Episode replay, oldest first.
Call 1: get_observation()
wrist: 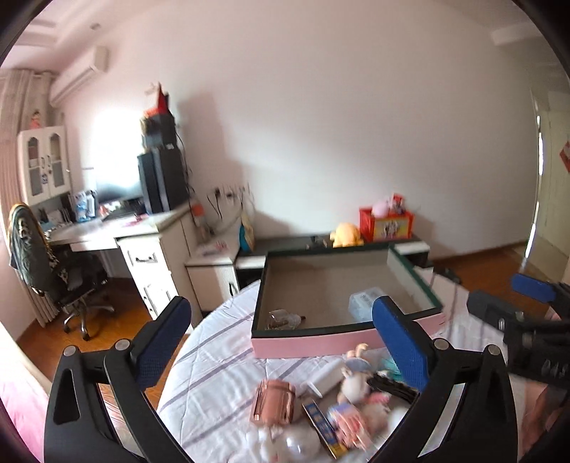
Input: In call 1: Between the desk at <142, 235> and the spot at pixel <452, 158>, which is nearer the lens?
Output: The desk at <142, 235>.
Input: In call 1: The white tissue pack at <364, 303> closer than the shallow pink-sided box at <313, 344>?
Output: No.
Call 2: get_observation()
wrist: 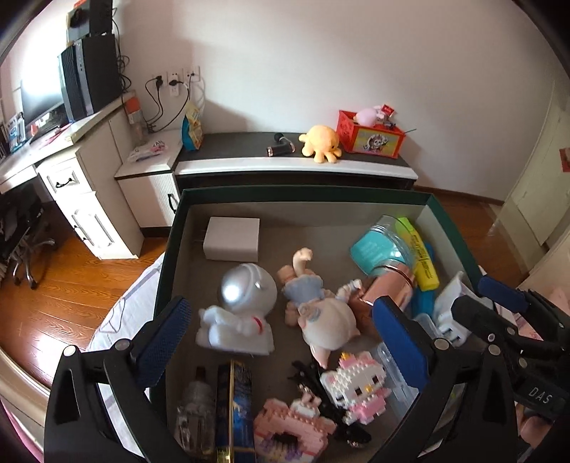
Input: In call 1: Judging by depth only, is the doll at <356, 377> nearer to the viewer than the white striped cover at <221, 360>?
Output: Yes.
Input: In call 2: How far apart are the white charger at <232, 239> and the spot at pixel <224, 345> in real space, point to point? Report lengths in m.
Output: Around 0.099 m.
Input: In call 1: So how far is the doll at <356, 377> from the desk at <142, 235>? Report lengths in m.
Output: Around 1.099 m.
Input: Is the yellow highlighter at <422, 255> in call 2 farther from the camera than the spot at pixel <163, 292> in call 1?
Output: No.
